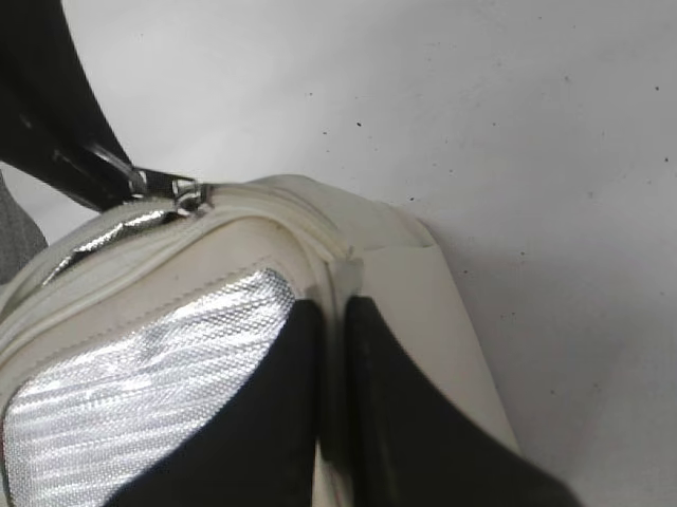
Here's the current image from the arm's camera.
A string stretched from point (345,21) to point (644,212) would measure 6 inches.
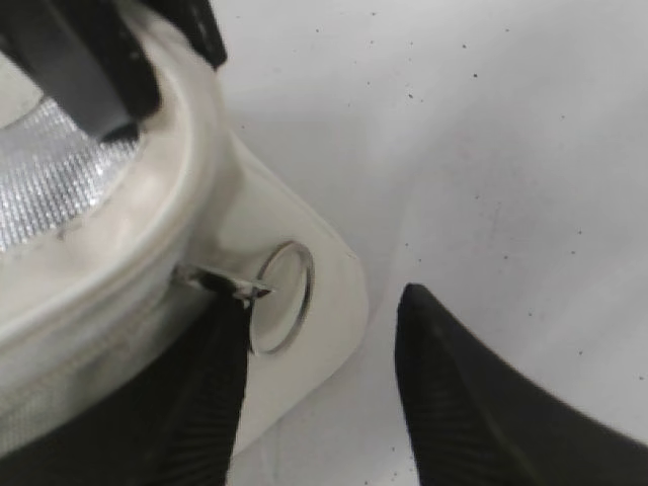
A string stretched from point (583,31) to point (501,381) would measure 8 inches.
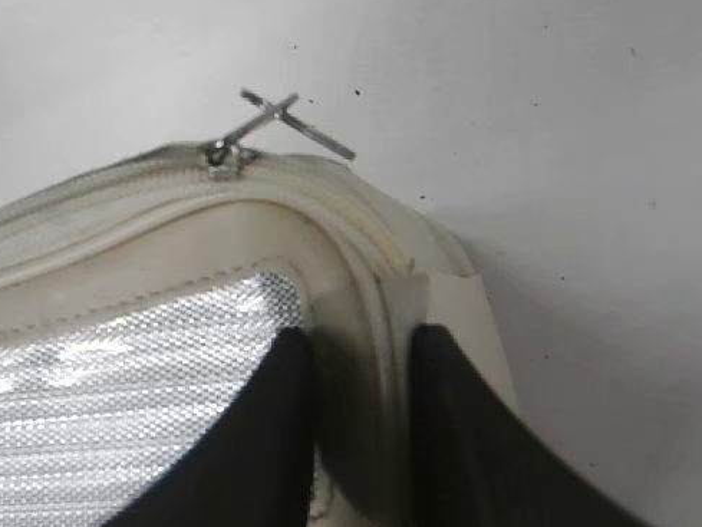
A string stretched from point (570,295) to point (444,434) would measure 6 inches.
